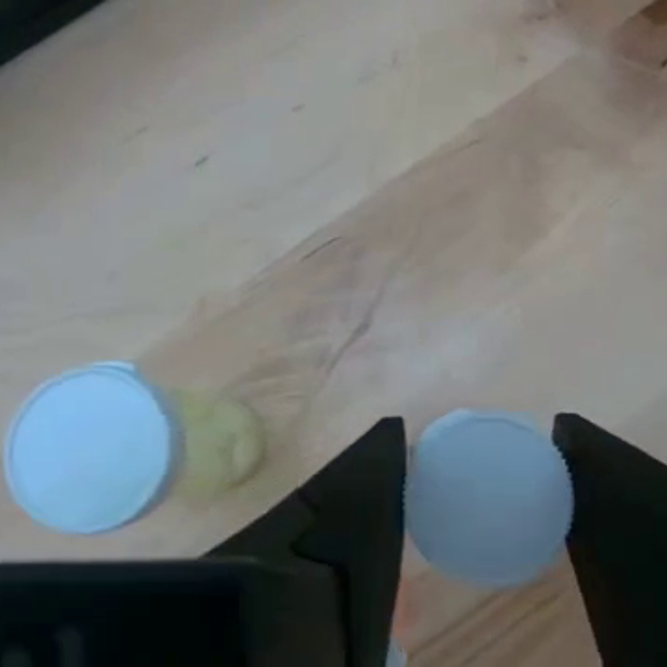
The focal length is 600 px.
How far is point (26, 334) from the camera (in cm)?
15.8
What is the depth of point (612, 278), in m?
0.160
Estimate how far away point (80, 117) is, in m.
0.166
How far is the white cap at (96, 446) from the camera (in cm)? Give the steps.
True size ~ 2.6 cm
Edge pixels: (10, 490), (169, 410)
Size in pixels = sqrt((169 - 10)**2 + (490 - 410)**2) = 178 px
Distance from the camera = focal length * true size / size in pixels = 600 * 2.6 / 178 = 8.8 cm
